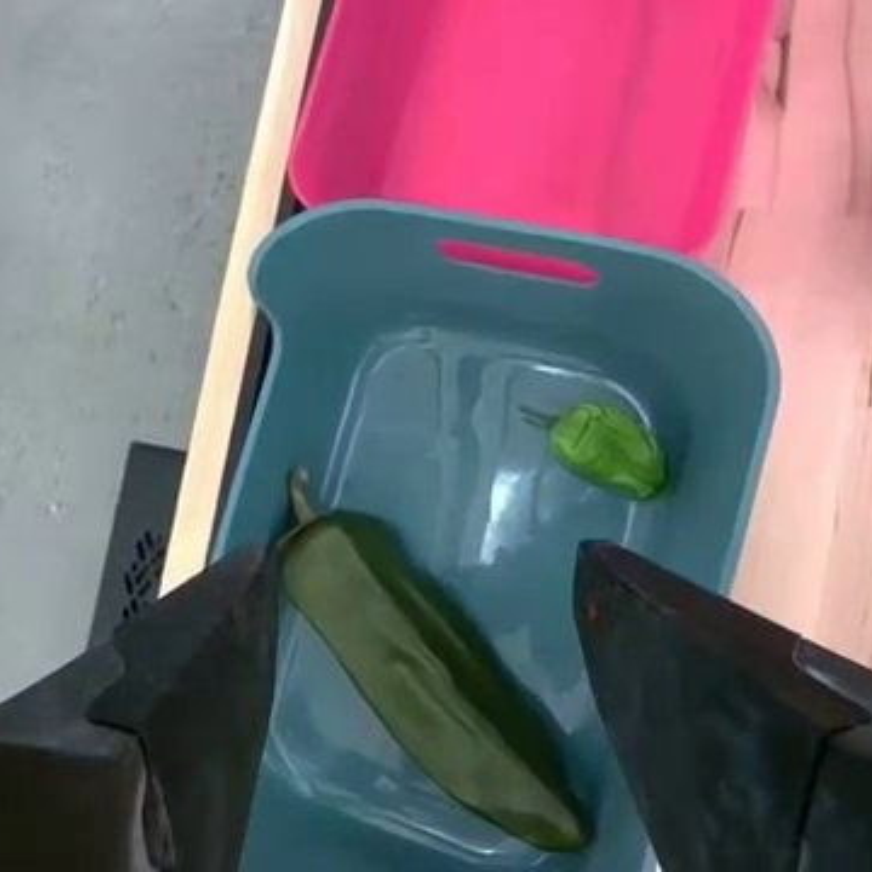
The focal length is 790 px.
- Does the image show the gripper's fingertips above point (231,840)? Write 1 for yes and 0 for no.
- 1
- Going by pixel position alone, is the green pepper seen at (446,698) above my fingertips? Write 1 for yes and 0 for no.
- 0
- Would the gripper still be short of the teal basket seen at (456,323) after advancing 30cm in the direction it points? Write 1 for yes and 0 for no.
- 0
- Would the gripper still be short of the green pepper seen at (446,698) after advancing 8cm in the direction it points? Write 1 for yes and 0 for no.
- 1
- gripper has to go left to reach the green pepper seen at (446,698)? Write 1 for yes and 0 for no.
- 0
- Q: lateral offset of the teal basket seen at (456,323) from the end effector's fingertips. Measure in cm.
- right: 2.5cm
